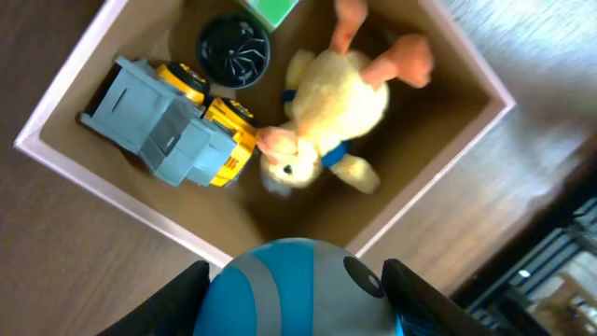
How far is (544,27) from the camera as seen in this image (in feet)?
0.867

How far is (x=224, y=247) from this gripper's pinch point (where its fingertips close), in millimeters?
116

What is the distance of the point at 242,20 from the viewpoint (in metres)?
0.200

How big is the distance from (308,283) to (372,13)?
0.614 ft

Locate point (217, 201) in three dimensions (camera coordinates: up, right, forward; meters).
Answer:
(-0.026, -0.066, 0.243)

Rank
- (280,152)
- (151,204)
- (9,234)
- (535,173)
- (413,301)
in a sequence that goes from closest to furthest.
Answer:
(413,301) < (151,204) < (280,152) < (9,234) < (535,173)

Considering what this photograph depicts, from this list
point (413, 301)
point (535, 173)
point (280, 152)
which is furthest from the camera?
point (535, 173)

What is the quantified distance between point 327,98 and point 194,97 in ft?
0.284

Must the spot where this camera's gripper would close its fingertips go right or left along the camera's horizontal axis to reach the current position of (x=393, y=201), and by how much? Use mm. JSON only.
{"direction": "right", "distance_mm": 59}

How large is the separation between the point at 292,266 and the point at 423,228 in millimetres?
282

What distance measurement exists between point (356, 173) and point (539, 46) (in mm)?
220

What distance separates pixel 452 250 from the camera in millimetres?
341

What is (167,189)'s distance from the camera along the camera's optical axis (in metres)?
0.203

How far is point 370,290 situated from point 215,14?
218 millimetres

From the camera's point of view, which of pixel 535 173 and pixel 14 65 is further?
pixel 535 173

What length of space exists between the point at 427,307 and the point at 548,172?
1.157 feet

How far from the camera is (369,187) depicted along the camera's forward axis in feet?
0.682

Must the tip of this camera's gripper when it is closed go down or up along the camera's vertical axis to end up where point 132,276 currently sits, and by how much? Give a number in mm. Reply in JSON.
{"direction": "down", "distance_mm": 71}

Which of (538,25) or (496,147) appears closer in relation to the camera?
(538,25)

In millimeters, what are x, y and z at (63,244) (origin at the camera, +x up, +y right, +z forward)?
(-68, -214, 271)

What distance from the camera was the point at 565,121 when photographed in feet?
0.991

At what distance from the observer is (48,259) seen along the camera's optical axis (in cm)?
27.4

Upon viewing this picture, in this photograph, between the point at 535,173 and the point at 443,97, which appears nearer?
the point at 443,97

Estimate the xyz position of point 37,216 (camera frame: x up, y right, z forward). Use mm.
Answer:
(-41, -226, 258)

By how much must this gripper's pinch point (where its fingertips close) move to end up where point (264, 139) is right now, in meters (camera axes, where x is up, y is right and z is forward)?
(0.053, -0.023, 0.105)

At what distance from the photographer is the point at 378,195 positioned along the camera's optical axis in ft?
0.676

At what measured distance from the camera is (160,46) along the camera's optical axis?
0.222 meters
